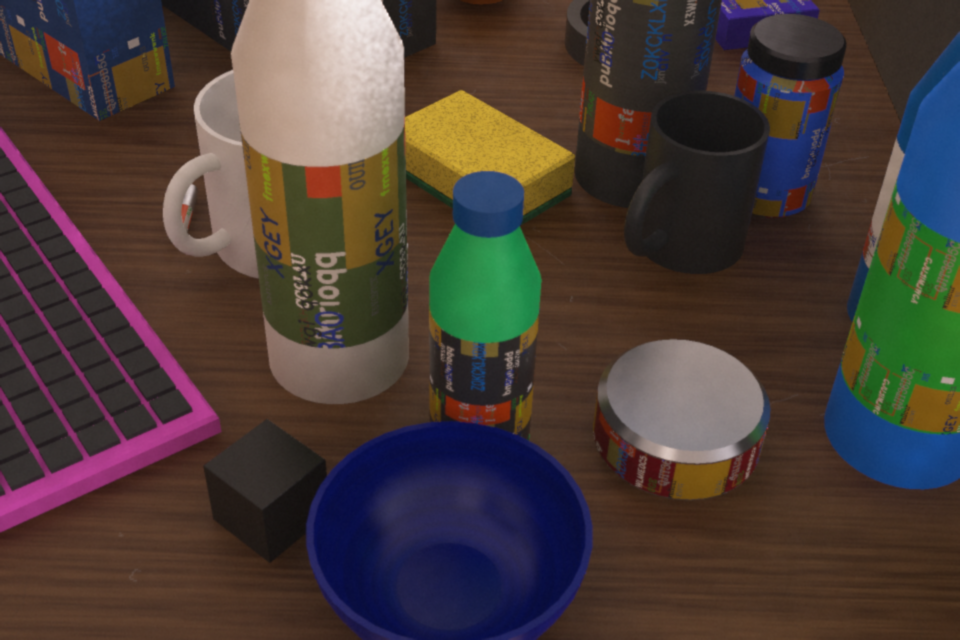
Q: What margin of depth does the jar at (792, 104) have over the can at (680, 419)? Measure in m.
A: 0.118 m
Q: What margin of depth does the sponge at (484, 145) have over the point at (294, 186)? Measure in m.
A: 0.217 m
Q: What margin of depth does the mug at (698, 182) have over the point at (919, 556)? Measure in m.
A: 0.108 m
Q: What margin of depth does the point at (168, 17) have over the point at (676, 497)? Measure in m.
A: 0.349 m
